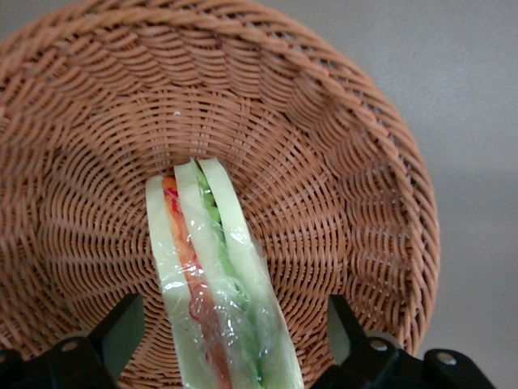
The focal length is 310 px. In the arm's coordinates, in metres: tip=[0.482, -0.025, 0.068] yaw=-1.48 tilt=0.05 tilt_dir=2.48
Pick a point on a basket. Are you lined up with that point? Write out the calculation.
Basket: at (341, 161)
Where the gripper would land: (237, 299)
Offset right in the image ~ 0.058 m
Offset up in the image ~ 0.068 m
Image right, in the arm's axes = (cos(yaw), sin(yaw)) = (cos(-1.48), sin(-1.48)) = (0.091, -0.996)
Image up, in the arm's axes = (-sin(yaw), cos(yaw)) = (0.996, 0.091)
Move = offset right * image right + offset up * image up = 0.058 * (0.091, -0.996) + 0.068 * (0.996, 0.091) = (0.073, -0.052) m
Goal = tip + move = (0.482, -0.025) + (0.073, -0.052) = (0.555, -0.077) m
Length of the move = sqrt(0.073**2 + (-0.052)**2) = 0.090 m
Lined up (within 0.02 m)? 0.090 >= 0.02, so no
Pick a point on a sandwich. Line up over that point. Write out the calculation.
Sandwich: at (212, 284)
Where the gripper would land: (237, 299)
Offset right in the image ~ -0.010 m
Offset up in the image ~ 0.017 m
Image right, in the arm's axes = (cos(yaw), sin(yaw)) = (cos(-1.48), sin(-1.48)) = (0.091, -0.996)
Image up, in the arm's axes = (-sin(yaw), cos(yaw)) = (0.996, 0.091)
Move = offset right * image right + offset up * image up = -0.010 * (0.091, -0.996) + 0.017 * (0.996, 0.091) = (0.016, 0.012) m
Goal = tip + move = (0.482, -0.025) + (0.016, 0.012) = (0.498, -0.013) m
Length of the move = sqrt(0.016**2 + 0.012**2) = 0.02000 m
Lined up already (within 0.02 m)? 0.02000 >= 0.02, so no
